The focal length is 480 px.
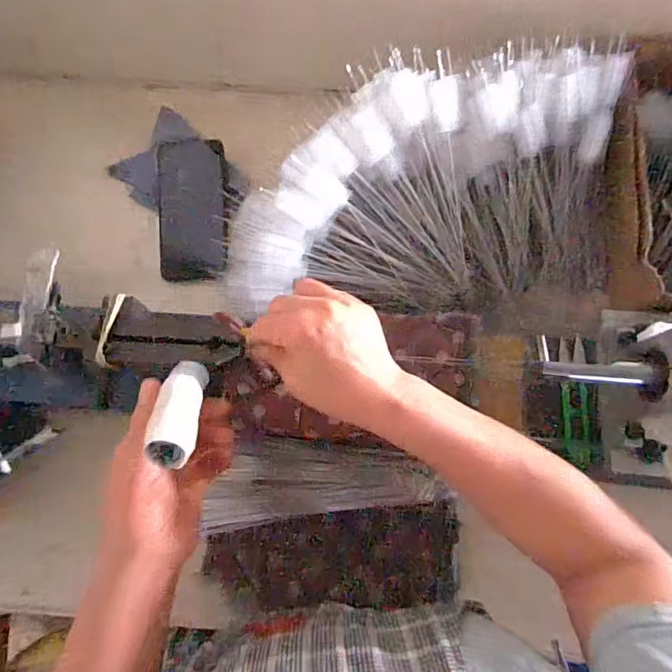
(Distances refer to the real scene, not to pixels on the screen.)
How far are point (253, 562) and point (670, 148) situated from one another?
61.3cm

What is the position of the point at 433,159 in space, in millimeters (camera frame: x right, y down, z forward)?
(89, -161, 443)

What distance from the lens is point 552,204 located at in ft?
1.622

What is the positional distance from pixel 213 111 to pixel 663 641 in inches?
27.88

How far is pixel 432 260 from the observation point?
0.489 meters

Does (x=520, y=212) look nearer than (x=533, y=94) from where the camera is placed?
No

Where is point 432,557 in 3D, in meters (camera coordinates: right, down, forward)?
(0.088, 0.201, 0.439)

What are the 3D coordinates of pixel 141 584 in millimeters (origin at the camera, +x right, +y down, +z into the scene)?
(-123, 157, 307)

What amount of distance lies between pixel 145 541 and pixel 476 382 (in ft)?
1.007

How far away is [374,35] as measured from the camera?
0.592 m

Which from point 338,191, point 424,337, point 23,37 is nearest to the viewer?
point 338,191

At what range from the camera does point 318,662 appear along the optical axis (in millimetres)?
292

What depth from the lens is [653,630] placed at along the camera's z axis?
0.852 feet

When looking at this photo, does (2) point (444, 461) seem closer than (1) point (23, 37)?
Yes

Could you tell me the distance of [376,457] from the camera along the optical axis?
47.6 centimetres

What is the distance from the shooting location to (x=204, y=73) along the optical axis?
638 mm

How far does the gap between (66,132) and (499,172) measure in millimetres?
539

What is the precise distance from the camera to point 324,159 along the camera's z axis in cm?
40.5

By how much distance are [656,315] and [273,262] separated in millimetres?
345

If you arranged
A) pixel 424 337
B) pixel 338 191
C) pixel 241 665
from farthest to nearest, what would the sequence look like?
pixel 424 337 → pixel 338 191 → pixel 241 665

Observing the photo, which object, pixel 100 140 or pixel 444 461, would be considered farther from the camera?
pixel 100 140

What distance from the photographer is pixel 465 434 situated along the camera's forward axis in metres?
0.313

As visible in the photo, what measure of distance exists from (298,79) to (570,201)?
1.245ft
